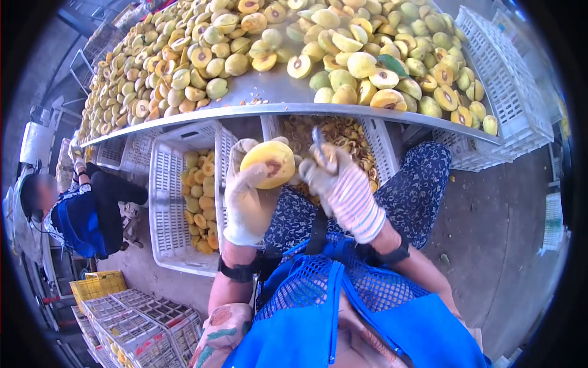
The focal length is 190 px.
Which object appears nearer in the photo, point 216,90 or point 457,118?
point 457,118

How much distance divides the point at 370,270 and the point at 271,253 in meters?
0.17

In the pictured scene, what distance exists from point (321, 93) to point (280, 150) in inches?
8.91

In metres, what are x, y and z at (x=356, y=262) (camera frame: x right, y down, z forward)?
(0.098, 0.115, 0.239)

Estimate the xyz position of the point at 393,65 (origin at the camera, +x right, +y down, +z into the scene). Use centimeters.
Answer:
(23.2, -25.8, 30.5)

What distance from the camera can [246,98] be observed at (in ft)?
1.43

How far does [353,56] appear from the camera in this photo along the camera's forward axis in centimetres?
30.4

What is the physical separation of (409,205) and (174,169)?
894 millimetres

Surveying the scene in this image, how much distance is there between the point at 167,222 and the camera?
2.189 feet

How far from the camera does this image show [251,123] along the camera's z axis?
86.7 cm

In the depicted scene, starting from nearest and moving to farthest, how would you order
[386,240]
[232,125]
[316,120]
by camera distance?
[386,240], [316,120], [232,125]

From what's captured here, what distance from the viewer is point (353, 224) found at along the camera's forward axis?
216 mm

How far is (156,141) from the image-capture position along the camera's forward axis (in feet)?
2.06

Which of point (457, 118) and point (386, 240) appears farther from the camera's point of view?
point (457, 118)

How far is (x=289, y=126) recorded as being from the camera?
786mm

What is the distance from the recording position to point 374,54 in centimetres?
34.7

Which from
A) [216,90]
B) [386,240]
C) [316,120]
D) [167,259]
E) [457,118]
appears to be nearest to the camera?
[386,240]

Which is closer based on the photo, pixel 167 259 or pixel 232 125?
pixel 167 259

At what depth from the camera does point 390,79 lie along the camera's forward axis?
296 millimetres

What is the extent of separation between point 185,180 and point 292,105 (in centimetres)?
64.5

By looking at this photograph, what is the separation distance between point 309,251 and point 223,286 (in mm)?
176

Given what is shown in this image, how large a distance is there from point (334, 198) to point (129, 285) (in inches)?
64.28

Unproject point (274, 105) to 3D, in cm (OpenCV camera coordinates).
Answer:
(-2.7, -15.6, 36.1)
